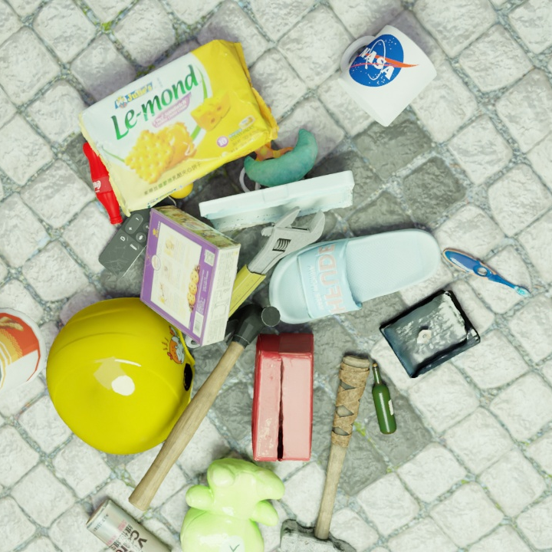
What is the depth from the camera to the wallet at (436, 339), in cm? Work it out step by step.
Edge pixels: (395, 355), (465, 313)
Real span across the line of sight ≈ 11.5 cm
Apparent span = √((465 - 395)² + (355 - 313)²) = 82 px
Focal length ≈ 700 px
Depth = focal length · real span / apparent span = 700 · 11.5 / 82 = 98.2 cm
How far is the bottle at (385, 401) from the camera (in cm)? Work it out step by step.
Edge pixels: (374, 360), (389, 434)
Real span across the line of sight ≈ 10.9 cm
Apparent span = √((389 - 374)² + (434 - 360)²) = 76 px
Depth = focal length · real span / apparent span = 700 · 10.9 / 76 = 100.4 cm
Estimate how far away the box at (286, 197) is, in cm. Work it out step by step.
Edge pixels: (201, 216), (354, 184)
Real span across the line of sight ≈ 20.8 cm
Apparent span = √((354 - 201)² + (216 - 184)²) = 156 px
Depth = focal length · real span / apparent span = 700 · 20.8 / 156 = 93.3 cm
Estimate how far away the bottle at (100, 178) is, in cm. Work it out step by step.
Edge pixels: (86, 141), (115, 224)
Real span across the line of sight ≈ 12.4 cm
Apparent span = √((115 - 86)² + (224 - 141)²) = 88 px
Depth = focal length · real span / apparent span = 700 · 12.4 / 88 = 98.6 cm
